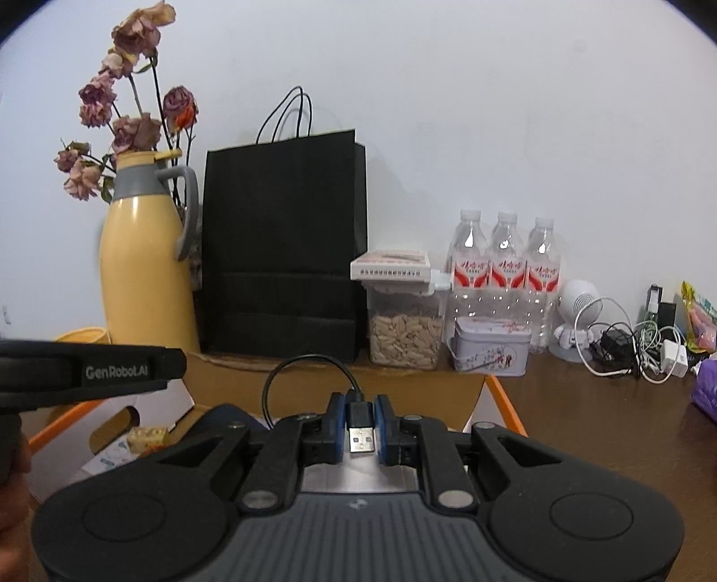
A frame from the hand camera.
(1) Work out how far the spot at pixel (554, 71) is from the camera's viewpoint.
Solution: 15.3 in
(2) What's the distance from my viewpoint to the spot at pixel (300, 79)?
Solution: 18.5 in
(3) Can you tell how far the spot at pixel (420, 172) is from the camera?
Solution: 19.4 in
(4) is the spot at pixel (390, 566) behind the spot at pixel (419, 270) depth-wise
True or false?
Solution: False
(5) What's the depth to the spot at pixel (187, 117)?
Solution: 12.5 in
